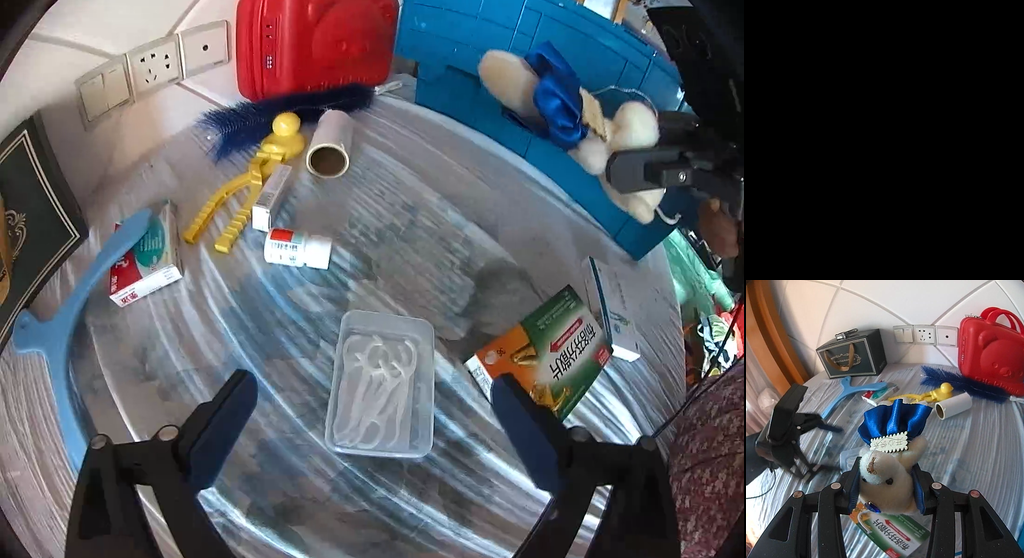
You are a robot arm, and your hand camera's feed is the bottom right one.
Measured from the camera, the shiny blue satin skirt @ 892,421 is 0.106 m away.
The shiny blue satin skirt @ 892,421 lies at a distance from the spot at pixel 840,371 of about 0.527 m.
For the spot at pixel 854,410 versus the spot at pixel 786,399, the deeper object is the spot at pixel 854,410.
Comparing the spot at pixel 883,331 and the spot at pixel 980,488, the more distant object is the spot at pixel 883,331.
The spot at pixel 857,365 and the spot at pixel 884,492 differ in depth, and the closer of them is the spot at pixel 884,492.
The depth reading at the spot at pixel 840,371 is 0.540 m.
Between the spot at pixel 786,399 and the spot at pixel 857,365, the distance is 0.407 m.
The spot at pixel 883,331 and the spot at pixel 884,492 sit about 0.553 m from each other.
